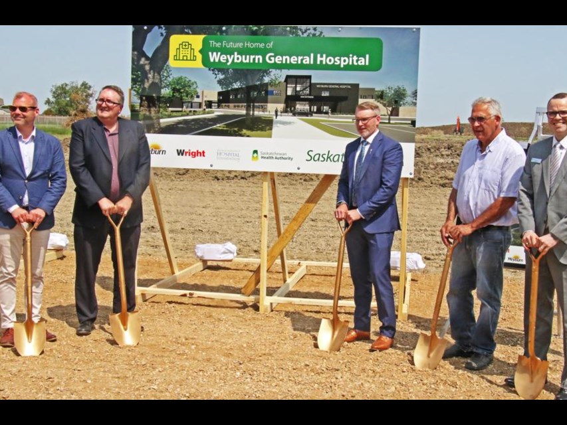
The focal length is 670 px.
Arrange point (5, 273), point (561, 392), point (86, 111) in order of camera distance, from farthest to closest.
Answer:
point (86, 111) → point (5, 273) → point (561, 392)

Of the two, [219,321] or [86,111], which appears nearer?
[219,321]

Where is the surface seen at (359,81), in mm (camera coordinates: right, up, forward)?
(778, 1347, 6868)

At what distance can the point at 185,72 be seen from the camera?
727cm

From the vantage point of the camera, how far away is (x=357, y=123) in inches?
237

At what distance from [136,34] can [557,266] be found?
4959 mm

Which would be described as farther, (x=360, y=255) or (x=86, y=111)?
(x=86, y=111)

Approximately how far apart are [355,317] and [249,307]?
5.46ft

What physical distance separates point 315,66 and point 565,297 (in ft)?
11.4

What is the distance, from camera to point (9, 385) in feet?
16.1

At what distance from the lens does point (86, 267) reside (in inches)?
244

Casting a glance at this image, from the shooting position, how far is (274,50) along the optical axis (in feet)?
22.9

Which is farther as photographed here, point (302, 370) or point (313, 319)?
point (313, 319)

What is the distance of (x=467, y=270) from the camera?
5.68 m

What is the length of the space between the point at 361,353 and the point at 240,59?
3315 mm

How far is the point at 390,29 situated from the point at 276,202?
2.47 m

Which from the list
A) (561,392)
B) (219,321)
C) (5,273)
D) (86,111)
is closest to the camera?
(561,392)

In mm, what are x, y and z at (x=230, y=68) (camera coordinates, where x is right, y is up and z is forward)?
(-559, 1532, 7154)

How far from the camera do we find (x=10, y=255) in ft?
19.1

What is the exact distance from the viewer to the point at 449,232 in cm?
560

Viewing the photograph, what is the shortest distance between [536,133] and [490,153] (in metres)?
2.83

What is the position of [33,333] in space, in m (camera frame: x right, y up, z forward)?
(-2.09, -1.02, 5.66)

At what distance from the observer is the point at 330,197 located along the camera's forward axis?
62.3ft
